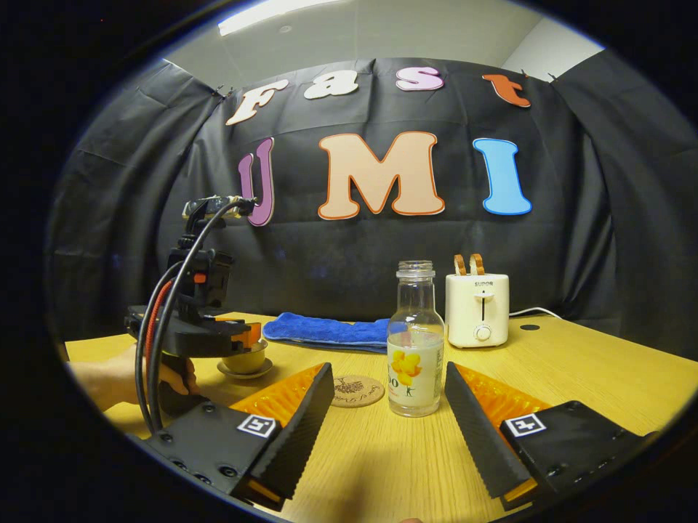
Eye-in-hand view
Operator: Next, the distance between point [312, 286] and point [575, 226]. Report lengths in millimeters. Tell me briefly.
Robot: Somewhere around 1055 millimetres.
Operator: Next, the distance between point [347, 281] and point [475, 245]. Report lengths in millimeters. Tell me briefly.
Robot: Somewhere around 458 millimetres.
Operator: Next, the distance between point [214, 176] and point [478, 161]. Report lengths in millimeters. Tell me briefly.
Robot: Somewhere around 1213 millimetres.
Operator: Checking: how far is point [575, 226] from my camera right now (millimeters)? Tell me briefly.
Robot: 554 millimetres from the camera.
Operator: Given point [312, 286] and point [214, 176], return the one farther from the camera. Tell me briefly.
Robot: Point [214, 176] is more distant.
